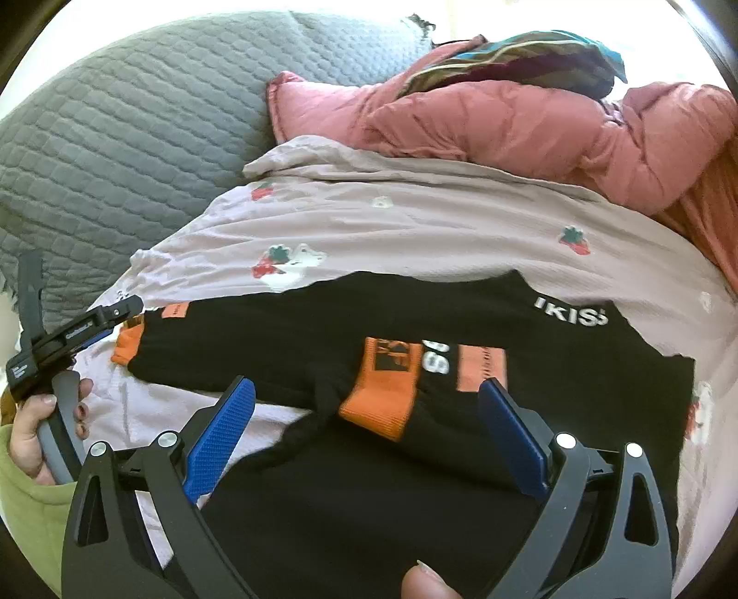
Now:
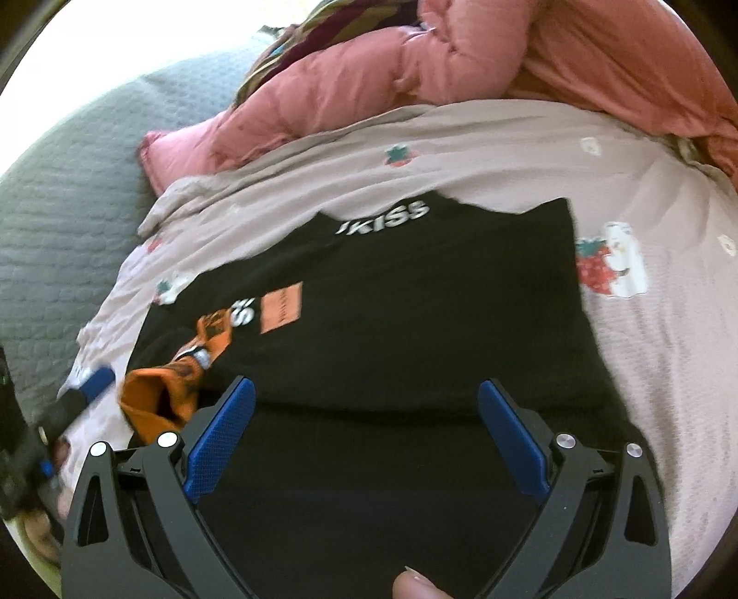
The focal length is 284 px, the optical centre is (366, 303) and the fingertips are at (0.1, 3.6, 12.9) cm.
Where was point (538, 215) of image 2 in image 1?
[675, 365]
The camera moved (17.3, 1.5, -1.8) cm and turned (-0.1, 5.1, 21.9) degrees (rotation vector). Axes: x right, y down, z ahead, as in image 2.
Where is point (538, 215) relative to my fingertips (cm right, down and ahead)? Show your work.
In image 1: (675, 365)
Lens distortion: too large to triangulate
Depth ~ 19.9 cm
Right of the camera ~ 14.5 cm
Down from the camera ~ -7.4 cm
Offset = (right, down, depth) - fingertips = (14.5, -7.4, 19.9) - (0.1, 3.6, 12.9) = (14.4, -11.0, 7.0) cm
Would closing now pinch that exact spot? no
